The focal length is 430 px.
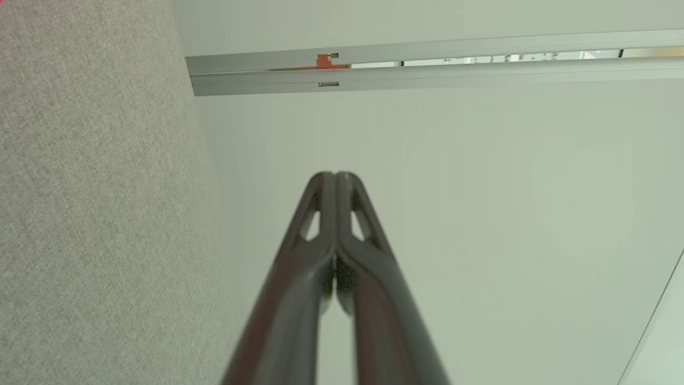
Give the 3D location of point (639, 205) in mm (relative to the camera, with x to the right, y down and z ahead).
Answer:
(596, 25, 882)

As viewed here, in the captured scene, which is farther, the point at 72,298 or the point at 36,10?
the point at 72,298

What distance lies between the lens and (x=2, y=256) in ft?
0.57

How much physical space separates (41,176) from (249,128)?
1.944ft

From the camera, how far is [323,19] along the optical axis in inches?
26.20

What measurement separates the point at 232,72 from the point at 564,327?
98.1cm

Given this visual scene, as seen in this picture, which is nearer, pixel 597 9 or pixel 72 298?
pixel 72 298

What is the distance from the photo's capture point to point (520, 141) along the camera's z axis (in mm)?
797

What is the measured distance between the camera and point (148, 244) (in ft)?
0.98

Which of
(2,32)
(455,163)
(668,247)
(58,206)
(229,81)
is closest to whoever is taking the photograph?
(2,32)

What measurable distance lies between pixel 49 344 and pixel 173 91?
0.719 ft

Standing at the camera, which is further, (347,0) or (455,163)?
(455,163)

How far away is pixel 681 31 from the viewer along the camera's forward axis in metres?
0.68

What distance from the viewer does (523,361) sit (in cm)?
117.2

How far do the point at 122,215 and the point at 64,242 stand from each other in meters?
0.05

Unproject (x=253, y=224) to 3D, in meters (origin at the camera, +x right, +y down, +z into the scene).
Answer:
(-0.186, 0.067, 0.908)

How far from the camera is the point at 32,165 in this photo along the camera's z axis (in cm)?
19.0

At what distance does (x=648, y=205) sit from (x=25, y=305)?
3.372 ft

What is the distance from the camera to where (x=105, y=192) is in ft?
0.81

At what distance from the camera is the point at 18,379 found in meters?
0.18

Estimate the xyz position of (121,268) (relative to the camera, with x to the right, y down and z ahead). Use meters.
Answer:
(-0.137, 0.047, 0.263)

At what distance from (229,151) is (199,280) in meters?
0.45

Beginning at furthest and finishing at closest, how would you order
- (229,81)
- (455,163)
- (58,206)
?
(455,163)
(229,81)
(58,206)
